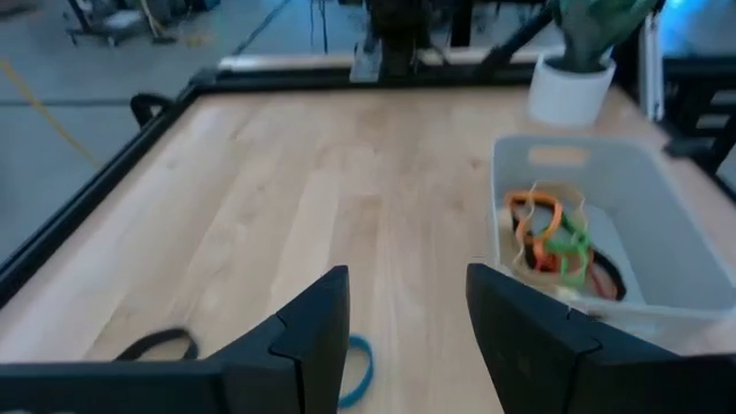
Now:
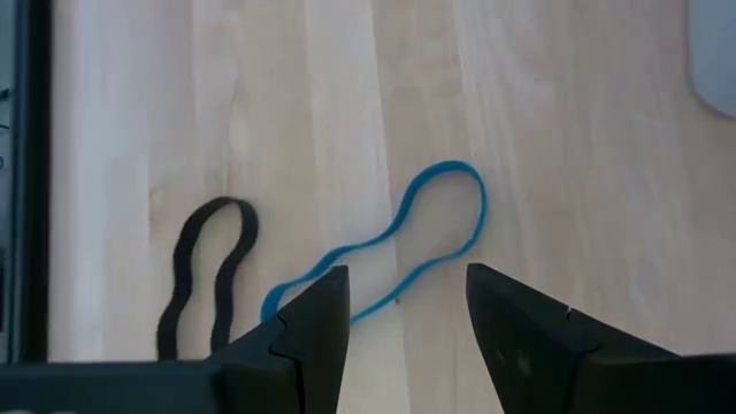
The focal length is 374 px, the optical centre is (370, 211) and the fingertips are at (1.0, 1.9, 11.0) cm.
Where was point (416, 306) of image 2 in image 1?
out of view
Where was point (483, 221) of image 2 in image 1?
[368, 381]
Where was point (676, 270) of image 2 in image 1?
out of view
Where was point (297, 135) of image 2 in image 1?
[255, 302]
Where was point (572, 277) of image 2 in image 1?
out of view
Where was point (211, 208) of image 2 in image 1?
[162, 338]
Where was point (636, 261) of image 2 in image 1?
out of view
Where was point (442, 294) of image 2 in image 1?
out of view
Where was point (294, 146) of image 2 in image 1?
[250, 308]
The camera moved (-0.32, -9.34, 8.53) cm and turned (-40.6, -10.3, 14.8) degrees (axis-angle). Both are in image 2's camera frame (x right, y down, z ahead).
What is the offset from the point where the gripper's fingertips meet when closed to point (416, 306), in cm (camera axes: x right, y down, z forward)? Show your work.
Match in image 1: out of view, so can't triangulate
Estimated depth ~ 20.1 cm
Right of the camera = (x - centre x) * depth / focal length = (416 - 370) * 20.1 / 374 = 2.5 cm
Down from the camera = (y - centre y) * depth / focal length = (306 - 211) * 20.1 / 374 = 5.1 cm
Offset = (right, down, depth) - fingertips = (2.5, 5.1, 20.1) - (1.0, 1.9, 11.0) = (1.5, 3.2, 9.1) cm
Between the fingers? no
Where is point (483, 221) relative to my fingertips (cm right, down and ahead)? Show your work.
Match in image 1: (368, 381)
Lens distortion: small
Without the rotation = (368, 381) rotated by (40.6, 10.3, -14.8) degrees = (444, 91)
Shift in y = 91 - 221 = -130 px
Pixels from centre = 91 - 211 = -120 px
Depth = (focal length * move down - pixels from centre * move ahead) / shift = (374 * (-9.34) - (-120) * 8.53) / (-130) = (-3493.16 - (-1023.6)) / (-130) = -2469.56 / (-130) = 19.0 cm
Right of the camera = (x - centre x) * depth / focal length = (483 - 370) * 19.0 / 374 = 5.7 cm
Down from the camera = (y - centre y) * depth / focal length = (221 - 211) * 19.0 / 374 = 0.5 cm
Offset = (right, down, depth) - fingertips = (5.7, 0.5, 19.0) - (1.0, 1.9, 11.0) = (4.7, -1.4, 8.0) cm
Between the fingers? no
